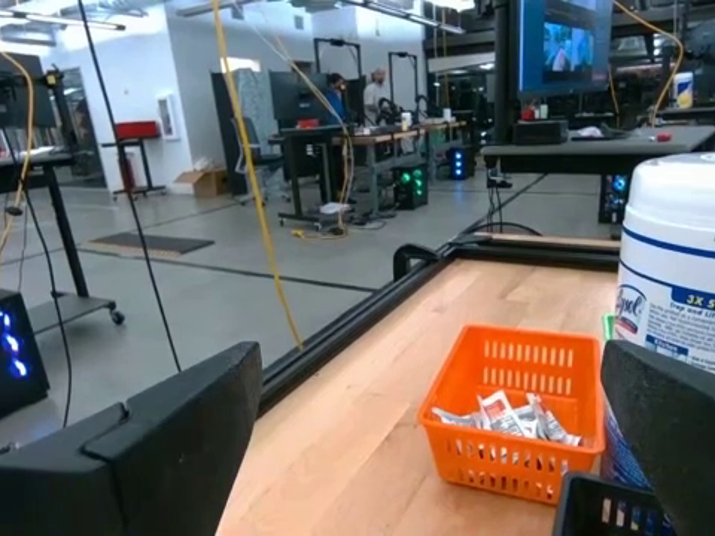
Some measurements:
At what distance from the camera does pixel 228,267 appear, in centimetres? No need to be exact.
296 cm
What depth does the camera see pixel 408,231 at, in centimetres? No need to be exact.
343 cm
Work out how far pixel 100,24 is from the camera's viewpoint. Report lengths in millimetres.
4931 mm
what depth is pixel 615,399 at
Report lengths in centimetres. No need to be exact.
10 cm
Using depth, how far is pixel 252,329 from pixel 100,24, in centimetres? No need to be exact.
441 cm
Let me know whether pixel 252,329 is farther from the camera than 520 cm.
No
